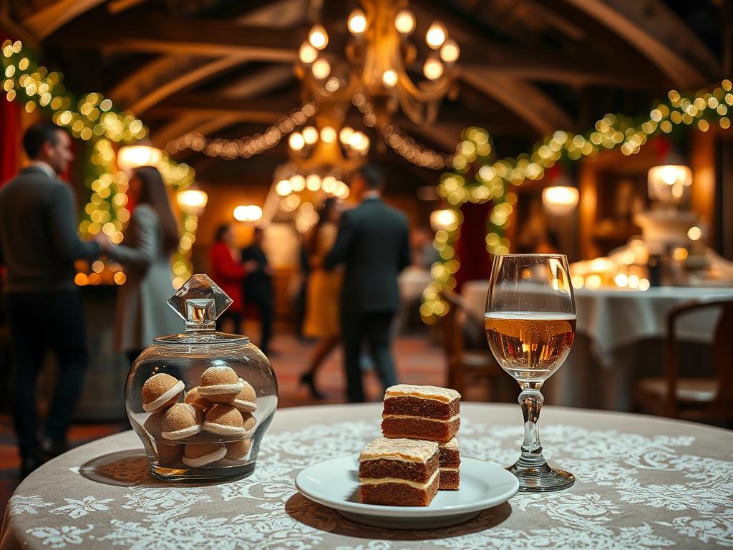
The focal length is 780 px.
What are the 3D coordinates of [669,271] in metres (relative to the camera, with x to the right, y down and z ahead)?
(1.54, -0.02, 3.95)

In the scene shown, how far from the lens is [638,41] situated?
7293mm

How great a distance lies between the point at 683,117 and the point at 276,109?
19.6ft

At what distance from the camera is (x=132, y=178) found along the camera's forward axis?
3742mm

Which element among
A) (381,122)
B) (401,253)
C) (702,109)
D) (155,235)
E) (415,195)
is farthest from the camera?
(415,195)

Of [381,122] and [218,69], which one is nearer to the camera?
[381,122]

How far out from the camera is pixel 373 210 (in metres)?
4.37

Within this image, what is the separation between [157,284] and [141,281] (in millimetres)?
74

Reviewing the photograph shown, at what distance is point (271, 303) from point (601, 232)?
3934 mm

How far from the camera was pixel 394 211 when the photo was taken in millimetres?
4457

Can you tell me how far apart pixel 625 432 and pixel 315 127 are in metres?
7.20

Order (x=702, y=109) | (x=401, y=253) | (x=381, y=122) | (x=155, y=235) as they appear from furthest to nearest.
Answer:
(x=702, y=109) → (x=381, y=122) → (x=401, y=253) → (x=155, y=235)

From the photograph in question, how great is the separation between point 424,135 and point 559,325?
14.3 metres

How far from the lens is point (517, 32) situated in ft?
33.1

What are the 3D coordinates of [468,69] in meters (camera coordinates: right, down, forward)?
(1.14, -2.30, 8.66)

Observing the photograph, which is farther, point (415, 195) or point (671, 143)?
point (415, 195)

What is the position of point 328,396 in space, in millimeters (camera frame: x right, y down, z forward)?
(-284, 901, 5758)

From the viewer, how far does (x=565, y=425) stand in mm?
1170

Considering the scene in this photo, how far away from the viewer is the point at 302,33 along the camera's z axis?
26.7ft

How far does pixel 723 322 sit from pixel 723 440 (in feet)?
6.65

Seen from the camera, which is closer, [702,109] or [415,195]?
[702,109]

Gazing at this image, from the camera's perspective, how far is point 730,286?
3.96 metres

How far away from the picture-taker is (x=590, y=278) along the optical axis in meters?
4.31
